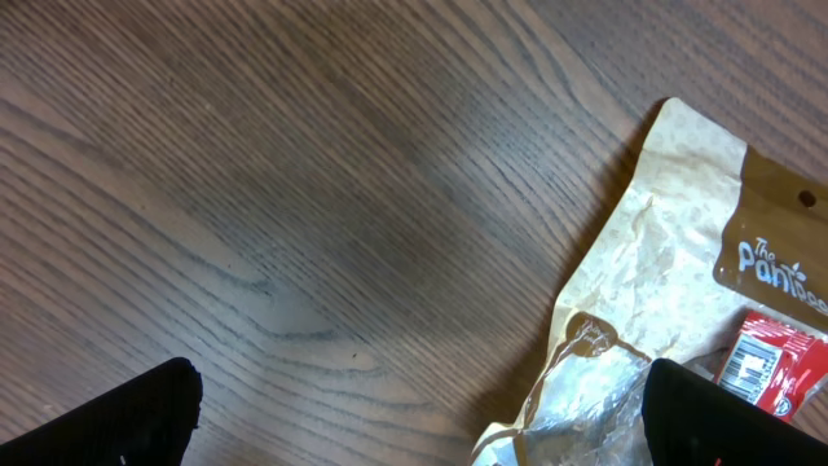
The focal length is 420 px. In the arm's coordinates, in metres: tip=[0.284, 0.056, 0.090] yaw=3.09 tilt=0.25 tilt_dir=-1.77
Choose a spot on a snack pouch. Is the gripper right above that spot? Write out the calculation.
Snack pouch: pixel (708, 251)
Going straight down, the gripper lands at: (404, 263)
Error right in the image ≈ 0.123 m
Error up in the image ≈ 0.012 m
Image right, in the arm's axes = (cos(yaw), sin(yaw)) = (cos(3.09), sin(3.09)) = (-0.999, 0.052)
Image up, in the arm's axes = (-sin(yaw), cos(yaw)) = (-0.052, -0.999)
Move = error right × image right + error up × image up = 0.123 × (-0.999, 0.052) + 0.012 × (-0.052, -0.999) = (-0.124, -0.006) m
Target = tip + move = (0.284, 0.056) + (-0.124, -0.006) = (0.160, 0.050) m
Distance to move = √((-0.124)² + (-0.006)²) = 0.124 m
Lined up (within 0.02 m)? 0.124 ≥ 0.02, so no
